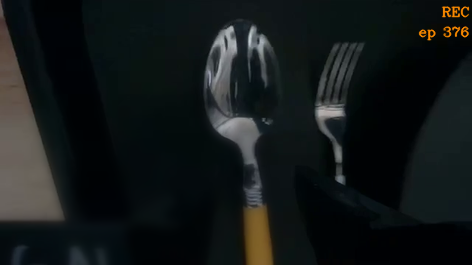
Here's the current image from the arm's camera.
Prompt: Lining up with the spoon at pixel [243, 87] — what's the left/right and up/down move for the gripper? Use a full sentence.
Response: To line the gripper up with the spoon at pixel [243, 87], it should move 0.007 m to the left and 0.034 m up.

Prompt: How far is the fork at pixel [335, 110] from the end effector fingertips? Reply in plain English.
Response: Distance from the fingertips to the fork at pixel [335, 110]: 0.077 m.

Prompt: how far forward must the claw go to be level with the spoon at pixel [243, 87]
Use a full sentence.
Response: The remaining forward travel before the fingers are even with the spoon at pixel [243, 87] is 0.039 m.

